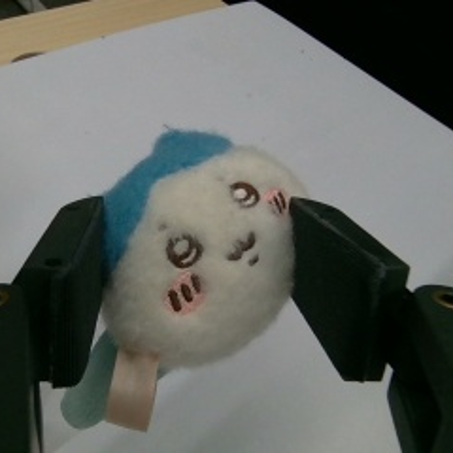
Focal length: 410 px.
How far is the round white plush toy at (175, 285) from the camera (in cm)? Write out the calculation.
Physical size ≈ 4.0 cm
Opposite edges: (106, 272), (280, 307)
Size in pixels = √((280 − 106)² + (307 − 272)²) = 177 px
Depth = focal length × physical size / size in pixels = 410 × 4.0 / 177 = 9.3 cm
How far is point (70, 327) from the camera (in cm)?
7.4
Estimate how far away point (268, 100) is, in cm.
33.7
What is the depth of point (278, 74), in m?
0.363
